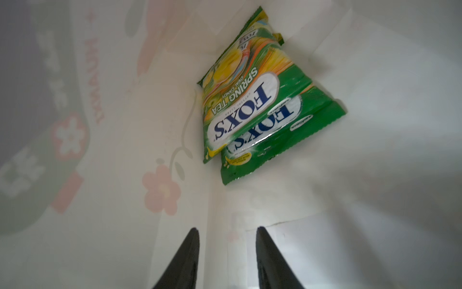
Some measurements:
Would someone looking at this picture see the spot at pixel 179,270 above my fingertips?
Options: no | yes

no

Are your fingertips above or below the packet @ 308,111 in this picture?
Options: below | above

below

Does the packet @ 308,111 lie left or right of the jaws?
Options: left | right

right

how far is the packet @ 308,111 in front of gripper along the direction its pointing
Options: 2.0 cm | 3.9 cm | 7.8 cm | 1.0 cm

7.8 cm

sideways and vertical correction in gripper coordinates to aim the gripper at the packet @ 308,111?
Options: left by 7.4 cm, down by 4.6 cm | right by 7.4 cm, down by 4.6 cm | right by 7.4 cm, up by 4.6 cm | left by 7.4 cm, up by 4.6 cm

right by 7.4 cm, up by 4.6 cm

